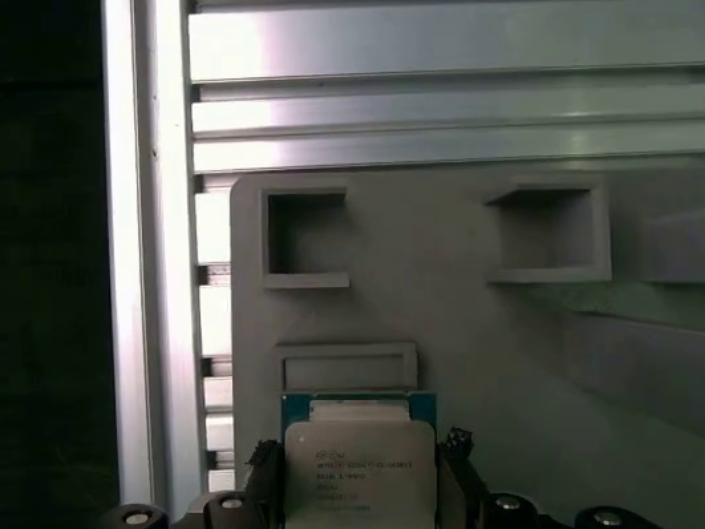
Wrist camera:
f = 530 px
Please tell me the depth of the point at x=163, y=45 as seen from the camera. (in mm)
Roughly 225 mm from the viewpoint.
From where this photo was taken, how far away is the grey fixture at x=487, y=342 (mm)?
About 228 mm from the camera.
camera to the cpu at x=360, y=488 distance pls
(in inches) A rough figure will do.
I'd estimate 6 in.
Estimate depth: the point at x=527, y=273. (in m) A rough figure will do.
It's roughly 0.19 m from the lens.
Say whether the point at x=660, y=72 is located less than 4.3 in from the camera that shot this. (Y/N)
N.
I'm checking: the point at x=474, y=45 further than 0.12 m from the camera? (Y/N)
Y.
